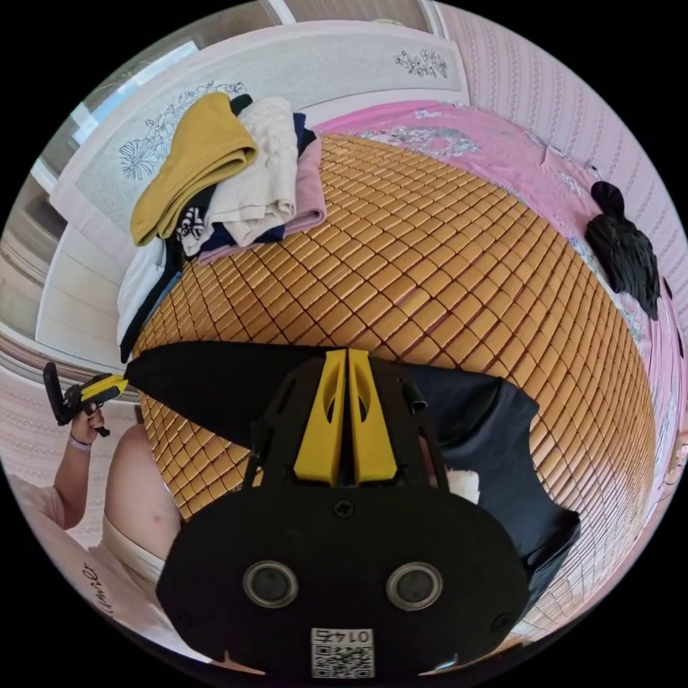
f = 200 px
Report the depth value at the spot at (445, 265).
22.5 cm
In this picture, how far from the camera is the spot at (261, 251)?
29.7 cm
camera to the spot at (323, 317) distance pls
24.0 cm
What's farther from the viewpoint: the spot at (278, 218) or the spot at (403, 511)?
the spot at (278, 218)
Distance of the spot at (521, 365) from the lens?
17.6 cm
